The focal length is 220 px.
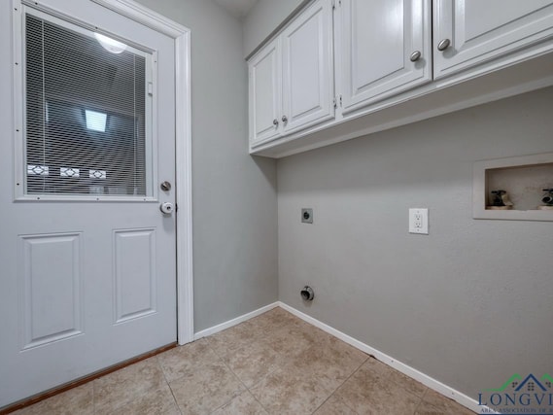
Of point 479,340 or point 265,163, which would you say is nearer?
point 479,340

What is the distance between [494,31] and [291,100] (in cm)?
90

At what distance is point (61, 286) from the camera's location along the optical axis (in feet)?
3.51

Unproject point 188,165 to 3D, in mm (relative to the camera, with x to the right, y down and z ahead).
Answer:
(-582, -274, 1419)

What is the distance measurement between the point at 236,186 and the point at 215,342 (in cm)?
110

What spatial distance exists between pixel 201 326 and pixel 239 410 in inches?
25.5

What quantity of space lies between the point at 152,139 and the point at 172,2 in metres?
0.90

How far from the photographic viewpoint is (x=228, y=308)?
1.64 metres

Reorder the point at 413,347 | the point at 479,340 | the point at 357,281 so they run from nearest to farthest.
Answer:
1. the point at 479,340
2. the point at 413,347
3. the point at 357,281

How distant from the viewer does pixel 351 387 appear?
1.09 meters

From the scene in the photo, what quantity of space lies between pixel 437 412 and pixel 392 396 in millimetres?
176

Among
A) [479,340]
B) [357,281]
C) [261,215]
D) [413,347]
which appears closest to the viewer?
[479,340]

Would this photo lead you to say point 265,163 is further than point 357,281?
Yes

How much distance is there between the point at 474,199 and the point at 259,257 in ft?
4.60

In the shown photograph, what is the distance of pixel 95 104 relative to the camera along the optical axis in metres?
1.15

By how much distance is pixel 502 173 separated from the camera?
3.17 ft

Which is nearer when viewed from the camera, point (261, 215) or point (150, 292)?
point (150, 292)

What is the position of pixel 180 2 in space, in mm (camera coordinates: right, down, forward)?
(-627, -1335, 1405)

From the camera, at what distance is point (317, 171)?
1632 millimetres

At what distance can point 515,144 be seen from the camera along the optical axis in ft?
2.92

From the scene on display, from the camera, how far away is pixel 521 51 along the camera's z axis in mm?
677

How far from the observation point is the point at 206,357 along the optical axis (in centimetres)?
131

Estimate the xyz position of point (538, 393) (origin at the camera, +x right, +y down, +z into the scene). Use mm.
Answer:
(1024, 725, 865)
